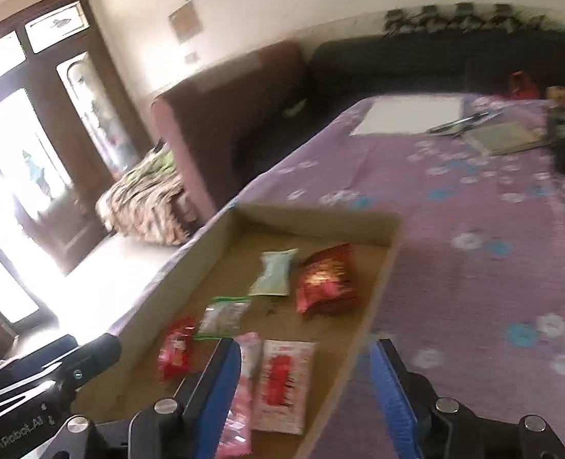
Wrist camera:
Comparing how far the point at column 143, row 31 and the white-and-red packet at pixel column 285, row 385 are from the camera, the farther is the point at column 143, row 31.
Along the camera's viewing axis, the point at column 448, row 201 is 313 mm out.
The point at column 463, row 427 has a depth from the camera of 56 mm.
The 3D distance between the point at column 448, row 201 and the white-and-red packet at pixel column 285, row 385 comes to 257 mm.
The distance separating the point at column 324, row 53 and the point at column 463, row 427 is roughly 1835 mm.
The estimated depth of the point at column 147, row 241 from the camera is 2237 mm.
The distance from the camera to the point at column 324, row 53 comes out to 1560 mm.
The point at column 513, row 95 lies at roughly 833 mm from the camera.
